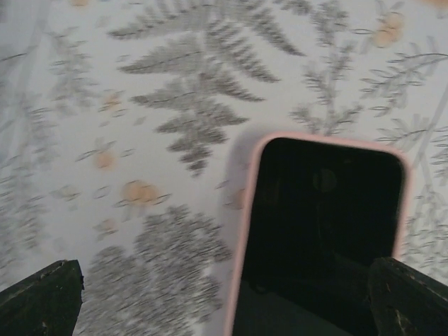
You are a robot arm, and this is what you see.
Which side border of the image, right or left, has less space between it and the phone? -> Right.
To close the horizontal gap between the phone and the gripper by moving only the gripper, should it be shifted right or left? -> Right.
